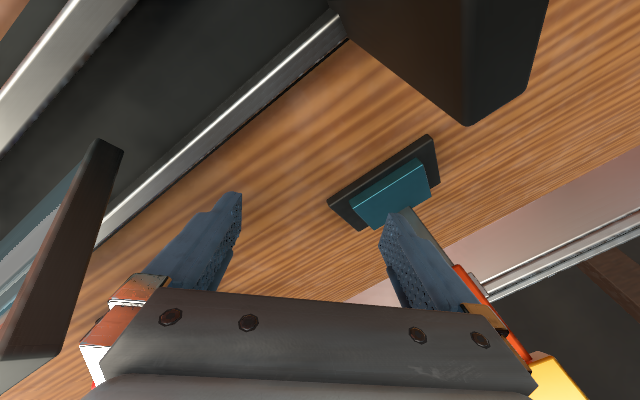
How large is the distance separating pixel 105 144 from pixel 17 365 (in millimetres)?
122

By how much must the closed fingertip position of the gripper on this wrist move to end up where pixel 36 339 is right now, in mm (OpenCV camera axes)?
(-97, 36, -71)

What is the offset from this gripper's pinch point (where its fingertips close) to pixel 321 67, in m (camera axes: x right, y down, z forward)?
(0.005, -0.118, 0.027)

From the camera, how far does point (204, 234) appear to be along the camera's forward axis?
0.098m

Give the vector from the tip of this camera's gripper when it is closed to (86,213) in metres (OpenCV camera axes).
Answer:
(-0.116, -0.007, -0.036)

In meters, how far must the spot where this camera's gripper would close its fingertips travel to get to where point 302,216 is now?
0.169

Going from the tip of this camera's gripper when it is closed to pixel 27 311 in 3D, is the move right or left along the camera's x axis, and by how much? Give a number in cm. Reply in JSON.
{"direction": "left", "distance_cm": 10.3}

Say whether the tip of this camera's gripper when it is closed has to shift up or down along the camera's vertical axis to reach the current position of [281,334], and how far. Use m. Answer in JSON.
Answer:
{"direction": "down", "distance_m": 0.018}

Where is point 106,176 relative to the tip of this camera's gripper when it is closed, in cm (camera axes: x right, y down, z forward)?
(-12.5, -2.8, -1.5)

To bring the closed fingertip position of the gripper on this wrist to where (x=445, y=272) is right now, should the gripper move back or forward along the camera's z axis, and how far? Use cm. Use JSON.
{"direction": "back", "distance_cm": 5.2}

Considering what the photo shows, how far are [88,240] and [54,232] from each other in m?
0.012

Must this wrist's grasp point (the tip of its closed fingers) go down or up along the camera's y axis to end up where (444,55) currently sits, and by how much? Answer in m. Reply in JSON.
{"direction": "up", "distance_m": 0.059}

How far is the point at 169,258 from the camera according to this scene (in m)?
0.082

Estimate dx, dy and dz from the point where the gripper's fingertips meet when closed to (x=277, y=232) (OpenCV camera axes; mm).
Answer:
(-58, 33, 176)

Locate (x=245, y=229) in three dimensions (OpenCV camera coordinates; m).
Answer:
(-0.098, 0.039, 0.300)

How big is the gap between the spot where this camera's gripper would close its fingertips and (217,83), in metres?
0.121

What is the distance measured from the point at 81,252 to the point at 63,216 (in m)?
0.020

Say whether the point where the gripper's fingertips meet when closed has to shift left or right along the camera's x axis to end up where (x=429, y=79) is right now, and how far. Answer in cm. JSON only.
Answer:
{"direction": "right", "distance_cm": 4.6}

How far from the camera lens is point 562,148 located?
1.417ft

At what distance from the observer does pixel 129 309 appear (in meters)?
0.064
